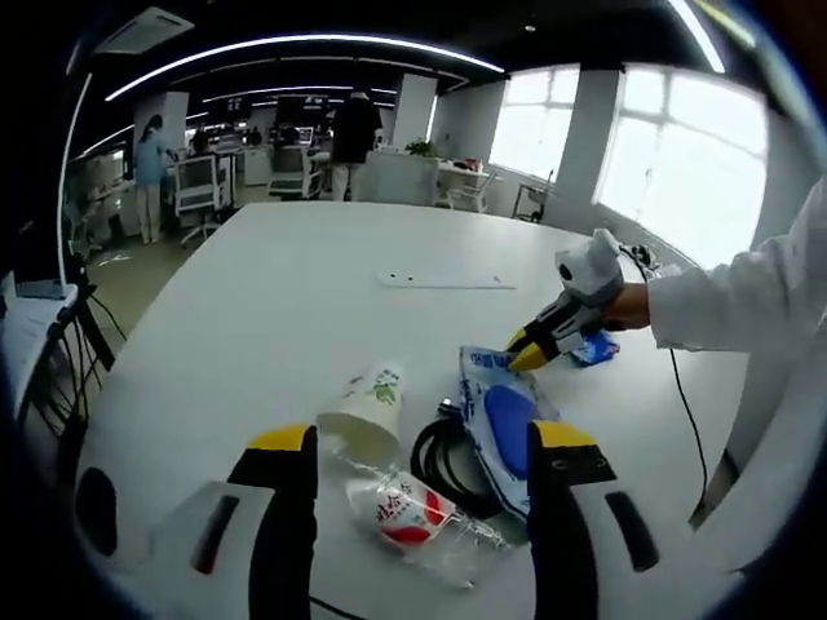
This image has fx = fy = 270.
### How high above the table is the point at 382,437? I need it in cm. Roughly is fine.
5

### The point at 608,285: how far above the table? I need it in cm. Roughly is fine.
16

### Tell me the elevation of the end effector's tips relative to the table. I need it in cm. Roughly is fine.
14

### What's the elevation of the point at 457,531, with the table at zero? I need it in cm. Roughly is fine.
4

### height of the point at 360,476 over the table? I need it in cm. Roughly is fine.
0

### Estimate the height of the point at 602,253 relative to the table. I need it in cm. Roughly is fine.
19

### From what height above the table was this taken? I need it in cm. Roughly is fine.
25

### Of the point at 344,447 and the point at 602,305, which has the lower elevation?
point at 344,447

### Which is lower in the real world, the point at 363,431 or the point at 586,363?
point at 586,363

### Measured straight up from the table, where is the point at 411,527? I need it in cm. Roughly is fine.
5

